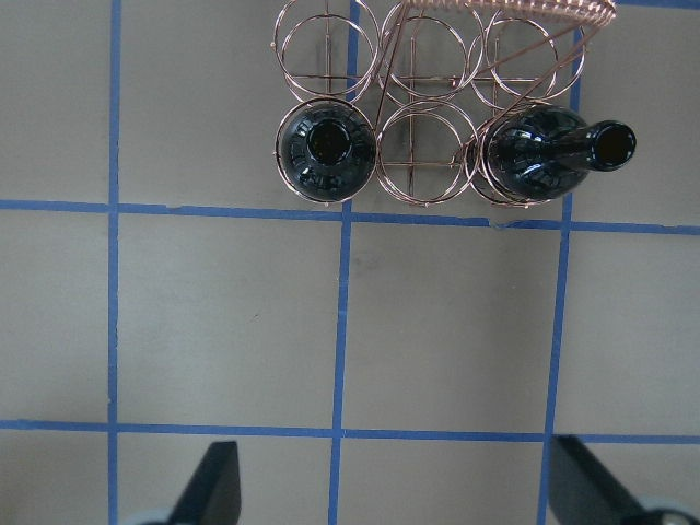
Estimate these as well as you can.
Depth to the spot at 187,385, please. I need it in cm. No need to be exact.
55
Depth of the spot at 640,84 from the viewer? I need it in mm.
535
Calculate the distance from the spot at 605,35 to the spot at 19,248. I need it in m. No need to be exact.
0.66
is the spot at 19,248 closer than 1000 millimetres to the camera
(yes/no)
Yes.
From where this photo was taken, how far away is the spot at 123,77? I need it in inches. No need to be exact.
20
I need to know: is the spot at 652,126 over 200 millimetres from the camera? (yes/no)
Yes.
